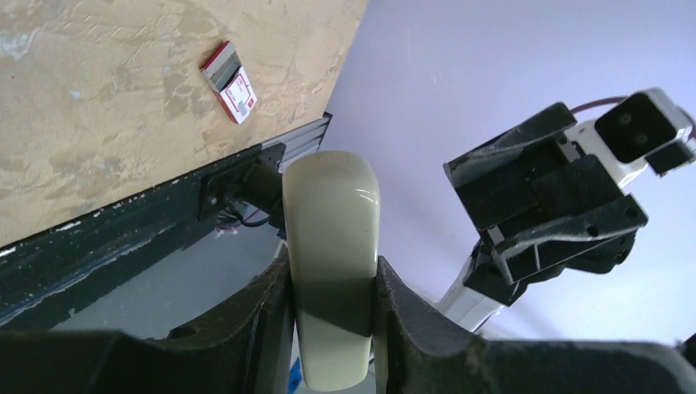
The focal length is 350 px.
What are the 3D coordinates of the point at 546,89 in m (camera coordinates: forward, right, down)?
(0.617, 0.340, -0.196)

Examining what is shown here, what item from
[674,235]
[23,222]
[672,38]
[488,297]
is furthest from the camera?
[674,235]

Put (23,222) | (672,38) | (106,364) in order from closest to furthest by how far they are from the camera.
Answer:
(106,364)
(23,222)
(672,38)

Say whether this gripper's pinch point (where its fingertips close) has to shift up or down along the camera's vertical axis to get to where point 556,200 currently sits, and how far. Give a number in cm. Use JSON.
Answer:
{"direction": "up", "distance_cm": 2.4}

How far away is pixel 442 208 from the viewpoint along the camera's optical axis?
76.4 centimetres

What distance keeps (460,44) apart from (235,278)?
2.095ft

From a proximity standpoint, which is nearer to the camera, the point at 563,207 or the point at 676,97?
the point at 563,207

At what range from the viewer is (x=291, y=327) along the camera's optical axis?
120mm

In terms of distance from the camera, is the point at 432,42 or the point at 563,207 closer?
the point at 563,207

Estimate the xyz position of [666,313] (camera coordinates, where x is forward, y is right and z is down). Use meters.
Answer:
(0.732, 0.657, 0.237)

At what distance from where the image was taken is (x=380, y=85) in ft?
2.309

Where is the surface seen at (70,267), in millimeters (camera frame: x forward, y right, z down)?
(301, -245, 58)

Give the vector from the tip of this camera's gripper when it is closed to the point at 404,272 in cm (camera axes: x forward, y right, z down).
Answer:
(70.9, 13.1, 15.0)

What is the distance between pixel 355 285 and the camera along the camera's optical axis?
11.2cm

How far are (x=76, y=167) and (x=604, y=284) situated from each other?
2.991 feet

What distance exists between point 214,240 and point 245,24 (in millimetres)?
326

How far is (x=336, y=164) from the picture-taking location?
3.92 inches

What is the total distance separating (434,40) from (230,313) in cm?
66.8

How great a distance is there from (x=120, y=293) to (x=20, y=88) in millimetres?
255

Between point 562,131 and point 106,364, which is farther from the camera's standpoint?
point 562,131

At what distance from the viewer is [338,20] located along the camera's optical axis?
1.823ft

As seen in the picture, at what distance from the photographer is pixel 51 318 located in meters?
0.309

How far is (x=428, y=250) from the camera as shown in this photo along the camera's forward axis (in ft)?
2.671

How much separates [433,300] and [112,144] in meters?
0.760

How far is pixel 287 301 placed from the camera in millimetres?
112

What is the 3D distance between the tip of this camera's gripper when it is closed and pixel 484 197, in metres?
0.163

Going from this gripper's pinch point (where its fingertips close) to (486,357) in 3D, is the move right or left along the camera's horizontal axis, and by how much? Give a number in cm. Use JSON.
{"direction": "right", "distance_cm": 2.1}
